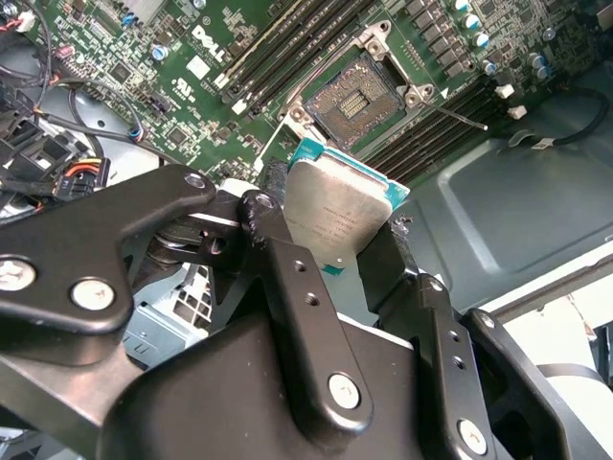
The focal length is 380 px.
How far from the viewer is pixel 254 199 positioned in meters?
0.113

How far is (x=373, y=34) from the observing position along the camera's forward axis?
0.254m

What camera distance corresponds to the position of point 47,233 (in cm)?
6.8

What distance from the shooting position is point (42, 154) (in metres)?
0.242

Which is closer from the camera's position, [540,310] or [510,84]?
[510,84]

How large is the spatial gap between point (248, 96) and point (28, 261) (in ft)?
0.772

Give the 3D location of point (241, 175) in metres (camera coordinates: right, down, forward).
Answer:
(-0.053, -0.044, 0.320)

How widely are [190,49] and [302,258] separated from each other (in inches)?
9.17

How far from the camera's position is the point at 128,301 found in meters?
0.064

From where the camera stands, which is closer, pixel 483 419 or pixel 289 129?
pixel 483 419

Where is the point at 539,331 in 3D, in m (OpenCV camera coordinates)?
(0.232, 0.102, 0.371)

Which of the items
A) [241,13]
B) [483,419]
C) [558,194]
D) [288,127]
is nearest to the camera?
[483,419]

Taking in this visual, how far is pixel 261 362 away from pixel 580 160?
247 millimetres

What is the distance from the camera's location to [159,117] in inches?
11.57

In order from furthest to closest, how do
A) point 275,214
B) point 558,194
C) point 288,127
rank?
point 288,127 → point 558,194 → point 275,214

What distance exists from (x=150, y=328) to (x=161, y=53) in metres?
0.212

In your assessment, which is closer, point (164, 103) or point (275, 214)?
point (275, 214)

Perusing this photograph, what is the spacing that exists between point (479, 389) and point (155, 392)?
0.065 m

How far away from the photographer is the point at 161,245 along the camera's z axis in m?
0.103

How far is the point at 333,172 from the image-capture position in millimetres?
135

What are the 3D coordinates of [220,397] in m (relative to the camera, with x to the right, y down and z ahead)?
(-0.013, 0.027, 0.060)

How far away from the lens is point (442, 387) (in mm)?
77

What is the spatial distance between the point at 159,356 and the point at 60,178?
0.175 metres
